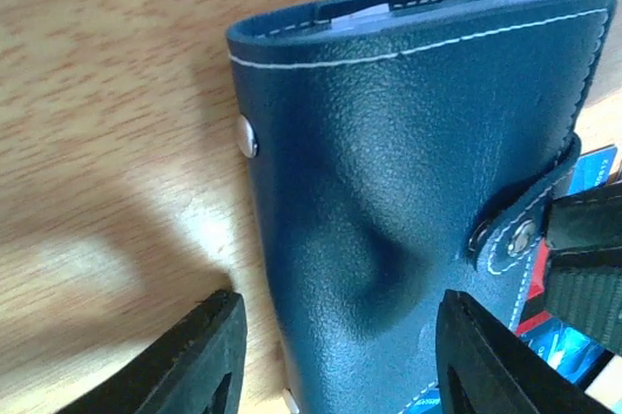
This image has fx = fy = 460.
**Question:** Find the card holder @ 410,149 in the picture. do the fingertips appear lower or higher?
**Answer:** In the picture, the fingertips appear lower than the card holder @ 410,149.

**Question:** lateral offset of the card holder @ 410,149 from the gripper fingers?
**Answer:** I'd say 1.1 cm to the right.

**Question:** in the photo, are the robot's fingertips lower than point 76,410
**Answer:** No.

